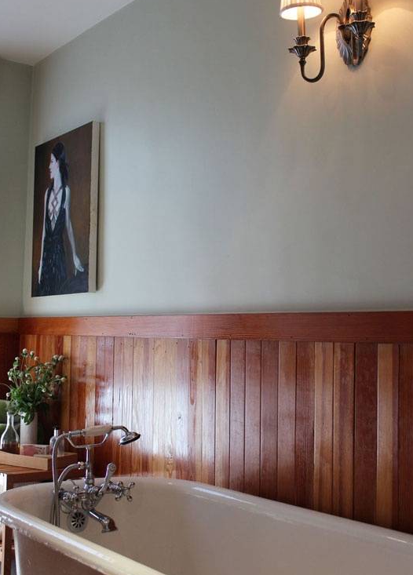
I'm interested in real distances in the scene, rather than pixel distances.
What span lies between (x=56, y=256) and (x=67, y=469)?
1631mm

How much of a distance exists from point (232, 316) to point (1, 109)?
2.31 meters

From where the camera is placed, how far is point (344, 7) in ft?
7.65

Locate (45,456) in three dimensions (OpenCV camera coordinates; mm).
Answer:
(-719, 752, 3238)

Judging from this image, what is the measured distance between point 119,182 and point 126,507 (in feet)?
5.13

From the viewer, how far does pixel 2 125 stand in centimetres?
426

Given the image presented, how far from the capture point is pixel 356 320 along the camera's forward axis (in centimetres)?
227

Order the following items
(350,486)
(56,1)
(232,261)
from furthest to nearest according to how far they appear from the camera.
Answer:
(56,1) → (232,261) → (350,486)

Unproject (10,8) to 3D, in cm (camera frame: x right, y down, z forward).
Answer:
(-97, -139, 359)

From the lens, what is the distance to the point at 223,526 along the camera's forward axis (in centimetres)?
246

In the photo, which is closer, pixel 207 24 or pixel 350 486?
pixel 350 486

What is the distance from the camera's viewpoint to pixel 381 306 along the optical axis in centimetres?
224

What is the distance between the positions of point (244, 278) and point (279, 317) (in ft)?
0.91

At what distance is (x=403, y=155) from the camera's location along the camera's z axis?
219cm

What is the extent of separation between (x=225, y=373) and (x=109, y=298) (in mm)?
976

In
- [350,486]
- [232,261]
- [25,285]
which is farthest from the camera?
[25,285]

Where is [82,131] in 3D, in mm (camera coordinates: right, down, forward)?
(-636, -803, 3728)

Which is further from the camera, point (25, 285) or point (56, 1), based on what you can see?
point (25, 285)

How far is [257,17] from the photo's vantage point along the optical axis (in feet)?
9.05

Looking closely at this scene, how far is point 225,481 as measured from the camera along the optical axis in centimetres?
273

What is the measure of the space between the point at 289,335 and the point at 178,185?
0.95 m

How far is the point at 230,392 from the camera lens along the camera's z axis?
2734mm

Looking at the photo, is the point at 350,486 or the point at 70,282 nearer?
the point at 350,486
